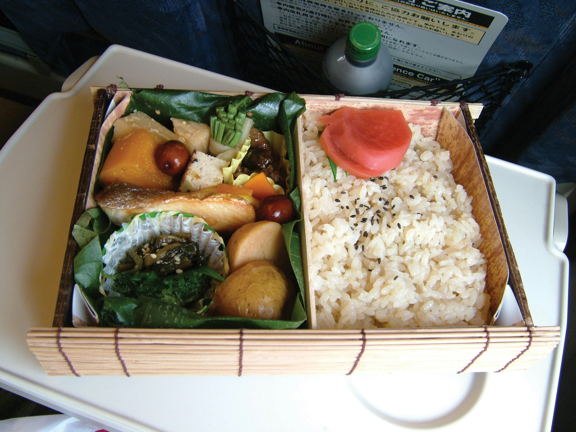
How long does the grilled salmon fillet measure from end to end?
Approx. 7.5 cm.
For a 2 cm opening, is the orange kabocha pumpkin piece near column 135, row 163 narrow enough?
No.
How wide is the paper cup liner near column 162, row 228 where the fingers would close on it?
Approx. 5.5 cm.
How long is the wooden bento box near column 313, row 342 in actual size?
Approx. 20.8 cm.
